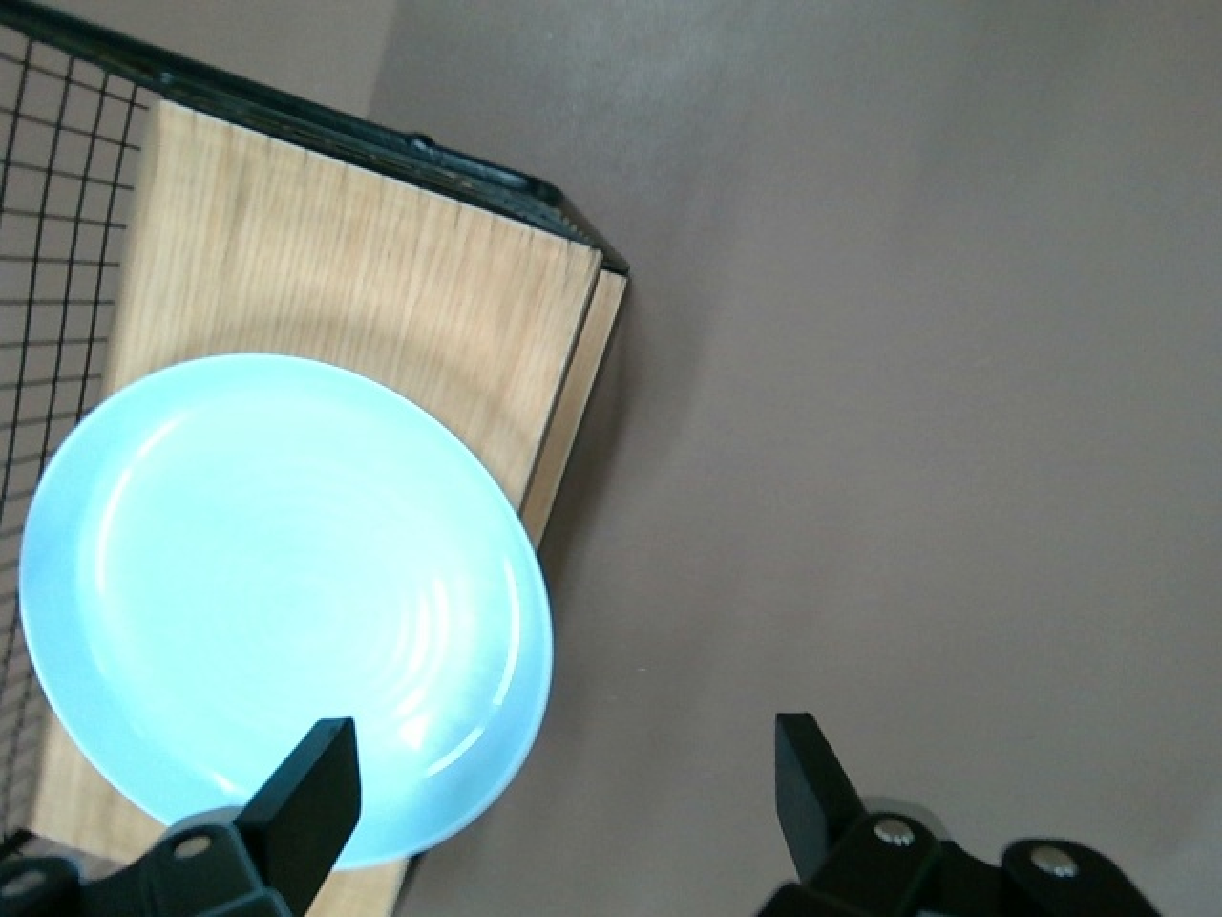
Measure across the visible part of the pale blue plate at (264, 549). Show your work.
Actual size ≈ 18.4 cm
Edges: (25, 540), (550, 668)
Size in the image = √((550 - 25)² + (668 - 540)²) = 540 px
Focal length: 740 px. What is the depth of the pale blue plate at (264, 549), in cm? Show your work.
Depth = focal length · actual size / size in the image = 740 · 18.4 / 540 = 25.2 cm
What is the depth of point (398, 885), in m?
0.282
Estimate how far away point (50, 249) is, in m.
0.411
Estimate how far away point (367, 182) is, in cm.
23.5
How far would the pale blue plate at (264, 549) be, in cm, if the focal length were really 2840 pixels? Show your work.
Depth = focal length · actual size / size in the image = 2840 · 18.4 / 540 = 96.8 cm
